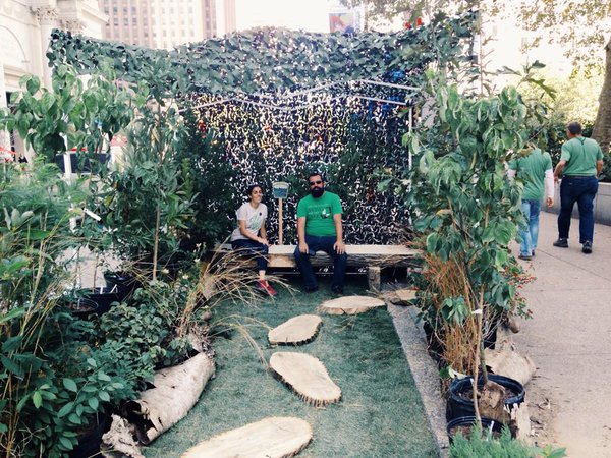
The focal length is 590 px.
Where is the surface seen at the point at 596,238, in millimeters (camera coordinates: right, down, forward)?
(4916, 164, 10047)

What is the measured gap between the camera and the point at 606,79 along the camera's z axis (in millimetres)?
13961

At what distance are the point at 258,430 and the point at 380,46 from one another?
5014 millimetres

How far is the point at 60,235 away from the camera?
3096mm

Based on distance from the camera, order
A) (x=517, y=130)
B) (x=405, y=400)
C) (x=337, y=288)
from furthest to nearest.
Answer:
(x=337, y=288)
(x=405, y=400)
(x=517, y=130)

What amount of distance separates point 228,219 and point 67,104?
3254mm

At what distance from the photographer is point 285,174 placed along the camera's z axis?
7.70 meters

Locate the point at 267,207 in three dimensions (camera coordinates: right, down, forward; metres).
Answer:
(-0.49, -0.28, 7.63)

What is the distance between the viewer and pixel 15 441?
113 inches

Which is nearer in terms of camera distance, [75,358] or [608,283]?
[75,358]

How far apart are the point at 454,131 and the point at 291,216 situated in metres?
4.75

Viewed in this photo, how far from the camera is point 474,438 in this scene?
274 cm

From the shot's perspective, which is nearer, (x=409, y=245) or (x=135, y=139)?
(x=135, y=139)

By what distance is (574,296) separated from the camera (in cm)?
638

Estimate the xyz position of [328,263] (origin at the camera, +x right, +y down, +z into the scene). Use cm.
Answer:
(27, 40, 693)

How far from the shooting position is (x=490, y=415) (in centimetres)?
330

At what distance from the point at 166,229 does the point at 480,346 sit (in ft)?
10.7

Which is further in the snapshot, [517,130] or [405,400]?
[405,400]

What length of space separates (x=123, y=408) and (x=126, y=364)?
258 millimetres

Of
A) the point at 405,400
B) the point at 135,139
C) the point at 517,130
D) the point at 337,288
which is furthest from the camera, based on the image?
the point at 337,288

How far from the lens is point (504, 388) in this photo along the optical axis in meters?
3.53

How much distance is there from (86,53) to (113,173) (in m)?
2.72

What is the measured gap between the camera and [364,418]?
3.77 m
